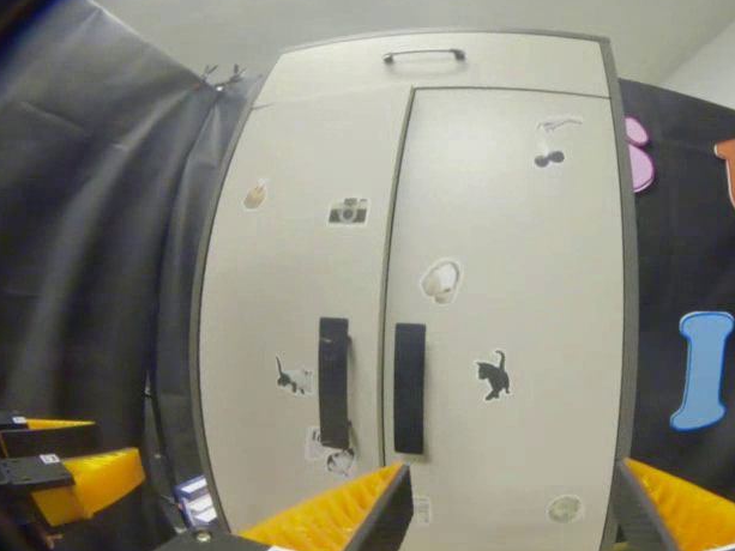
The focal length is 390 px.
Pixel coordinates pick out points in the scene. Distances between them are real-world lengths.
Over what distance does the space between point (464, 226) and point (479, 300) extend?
0.297 ft

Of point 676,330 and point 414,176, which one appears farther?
point 676,330

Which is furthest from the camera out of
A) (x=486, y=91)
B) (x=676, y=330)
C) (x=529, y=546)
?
(x=676, y=330)

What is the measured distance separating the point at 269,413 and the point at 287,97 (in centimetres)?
46.5

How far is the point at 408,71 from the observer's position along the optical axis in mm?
462

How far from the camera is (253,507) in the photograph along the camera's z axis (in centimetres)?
37.8

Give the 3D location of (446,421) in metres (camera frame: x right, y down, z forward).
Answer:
(0.074, 0.170, 0.362)

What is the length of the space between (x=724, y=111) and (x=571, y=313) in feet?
3.13

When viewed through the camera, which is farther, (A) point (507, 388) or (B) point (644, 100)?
(B) point (644, 100)

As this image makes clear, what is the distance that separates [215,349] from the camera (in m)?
0.42

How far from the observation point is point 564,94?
39.9 cm

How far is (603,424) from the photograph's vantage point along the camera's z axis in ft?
1.04

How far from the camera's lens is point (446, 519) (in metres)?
0.34

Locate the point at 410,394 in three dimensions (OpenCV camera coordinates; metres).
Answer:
(0.036, 0.124, 0.337)

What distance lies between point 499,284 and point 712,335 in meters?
0.65

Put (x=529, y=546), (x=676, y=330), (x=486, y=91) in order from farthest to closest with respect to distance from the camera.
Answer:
(x=676, y=330)
(x=486, y=91)
(x=529, y=546)

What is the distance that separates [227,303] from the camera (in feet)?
1.40

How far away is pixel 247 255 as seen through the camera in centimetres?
43.0

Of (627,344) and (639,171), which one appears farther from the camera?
(639,171)

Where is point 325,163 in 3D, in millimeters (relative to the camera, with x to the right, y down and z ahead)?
(-55, -142, 423)

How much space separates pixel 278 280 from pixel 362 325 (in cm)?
11.0

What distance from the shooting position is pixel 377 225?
1.288 ft

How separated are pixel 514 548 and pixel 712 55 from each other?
88.35 inches
